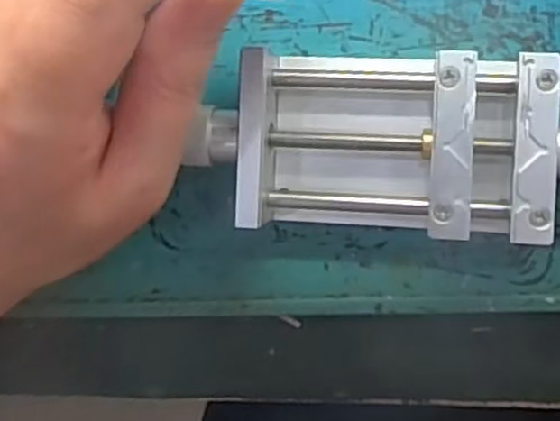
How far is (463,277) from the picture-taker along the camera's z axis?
0.238m

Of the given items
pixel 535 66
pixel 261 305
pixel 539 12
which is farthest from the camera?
pixel 261 305

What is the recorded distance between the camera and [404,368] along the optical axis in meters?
0.246

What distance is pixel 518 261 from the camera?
234mm

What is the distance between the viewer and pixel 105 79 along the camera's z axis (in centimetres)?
14.7

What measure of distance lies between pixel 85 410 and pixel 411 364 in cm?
97.9

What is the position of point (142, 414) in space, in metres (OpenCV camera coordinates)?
(-0.221, 0.326, 1.159)

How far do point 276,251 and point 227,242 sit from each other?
18 mm

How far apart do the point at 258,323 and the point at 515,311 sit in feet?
0.295

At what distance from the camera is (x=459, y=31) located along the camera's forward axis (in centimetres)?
23.0

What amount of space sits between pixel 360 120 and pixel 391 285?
0.192 feet

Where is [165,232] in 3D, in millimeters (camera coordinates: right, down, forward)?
(-41, 8, 255)

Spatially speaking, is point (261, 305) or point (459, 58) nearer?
point (459, 58)

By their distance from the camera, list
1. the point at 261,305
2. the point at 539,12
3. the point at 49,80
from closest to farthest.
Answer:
the point at 49,80
the point at 539,12
the point at 261,305

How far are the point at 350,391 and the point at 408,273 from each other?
48 mm

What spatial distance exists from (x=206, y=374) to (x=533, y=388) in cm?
11.6

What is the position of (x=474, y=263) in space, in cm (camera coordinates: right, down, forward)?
(6.7, 1.8, 23.7)

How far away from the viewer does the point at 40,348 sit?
0.273 metres

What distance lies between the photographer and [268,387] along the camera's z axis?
0.260 m

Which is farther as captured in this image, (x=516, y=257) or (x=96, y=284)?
(x=96, y=284)

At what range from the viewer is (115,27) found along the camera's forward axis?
14.1 cm

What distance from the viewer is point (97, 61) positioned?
0.143 meters

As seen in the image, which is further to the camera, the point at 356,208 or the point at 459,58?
the point at 356,208
